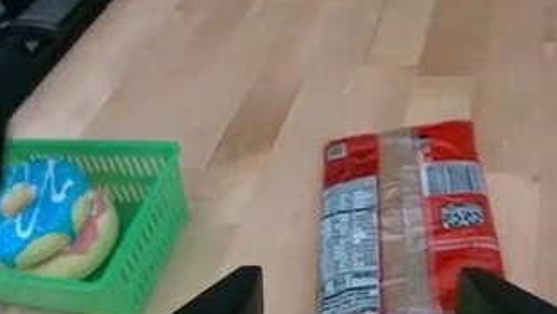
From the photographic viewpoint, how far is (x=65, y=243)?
36.1 cm

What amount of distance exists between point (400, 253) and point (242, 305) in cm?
24.8

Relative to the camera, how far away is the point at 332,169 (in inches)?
15.49

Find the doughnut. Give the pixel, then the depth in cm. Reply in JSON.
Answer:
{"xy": [42, 214], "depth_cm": 35.9}

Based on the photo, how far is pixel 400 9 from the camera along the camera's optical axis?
534mm

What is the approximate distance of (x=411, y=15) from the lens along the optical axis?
52.5 centimetres

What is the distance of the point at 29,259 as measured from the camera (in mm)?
351

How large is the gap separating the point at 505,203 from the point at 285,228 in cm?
13.9

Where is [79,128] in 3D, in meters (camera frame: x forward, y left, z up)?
(0.528, 0.177, 0.025)

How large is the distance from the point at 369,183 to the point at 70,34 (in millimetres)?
427

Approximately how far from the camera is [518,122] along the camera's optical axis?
0.39 m

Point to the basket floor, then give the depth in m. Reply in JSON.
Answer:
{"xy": [129, 230], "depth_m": 0.338}

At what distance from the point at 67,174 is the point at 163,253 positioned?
80 mm

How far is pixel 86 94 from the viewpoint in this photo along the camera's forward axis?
56.9 centimetres

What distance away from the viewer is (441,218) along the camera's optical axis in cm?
33.2

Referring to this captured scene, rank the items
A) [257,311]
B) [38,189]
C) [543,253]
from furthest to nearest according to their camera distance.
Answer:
[38,189], [543,253], [257,311]

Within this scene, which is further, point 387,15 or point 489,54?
point 387,15

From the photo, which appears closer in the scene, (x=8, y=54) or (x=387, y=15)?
(x=8, y=54)

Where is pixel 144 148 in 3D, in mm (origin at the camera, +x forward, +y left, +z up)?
(386, 88, 5)
